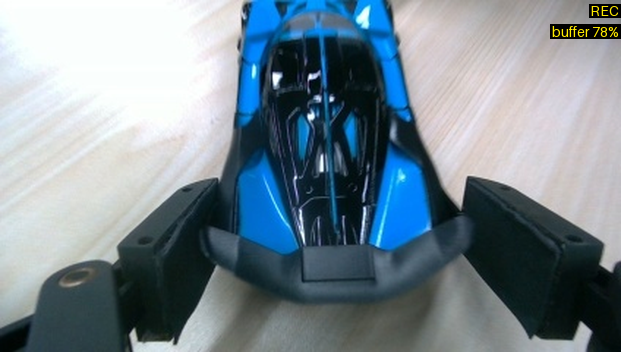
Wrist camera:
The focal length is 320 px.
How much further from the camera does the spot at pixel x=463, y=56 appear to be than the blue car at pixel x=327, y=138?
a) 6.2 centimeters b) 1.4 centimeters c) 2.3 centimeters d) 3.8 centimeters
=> a) 6.2 centimeters
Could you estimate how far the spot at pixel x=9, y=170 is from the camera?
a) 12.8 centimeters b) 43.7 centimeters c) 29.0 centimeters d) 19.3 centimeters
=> a) 12.8 centimeters
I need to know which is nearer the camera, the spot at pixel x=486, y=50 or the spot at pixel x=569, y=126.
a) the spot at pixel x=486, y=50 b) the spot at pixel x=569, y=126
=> b) the spot at pixel x=569, y=126
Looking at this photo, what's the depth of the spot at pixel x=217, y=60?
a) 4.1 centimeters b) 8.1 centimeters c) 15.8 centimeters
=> c) 15.8 centimeters
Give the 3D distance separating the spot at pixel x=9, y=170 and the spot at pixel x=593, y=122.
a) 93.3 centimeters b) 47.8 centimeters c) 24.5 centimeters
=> c) 24.5 centimeters
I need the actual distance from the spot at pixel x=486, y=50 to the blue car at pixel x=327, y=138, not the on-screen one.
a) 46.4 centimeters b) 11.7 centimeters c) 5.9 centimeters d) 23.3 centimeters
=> b) 11.7 centimeters
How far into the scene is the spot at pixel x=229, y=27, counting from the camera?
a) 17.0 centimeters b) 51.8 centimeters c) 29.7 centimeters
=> a) 17.0 centimeters
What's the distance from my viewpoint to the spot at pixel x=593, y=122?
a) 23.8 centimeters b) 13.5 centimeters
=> b) 13.5 centimeters
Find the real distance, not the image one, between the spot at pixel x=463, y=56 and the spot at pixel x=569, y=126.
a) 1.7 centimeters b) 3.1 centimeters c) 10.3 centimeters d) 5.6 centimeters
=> d) 5.6 centimeters
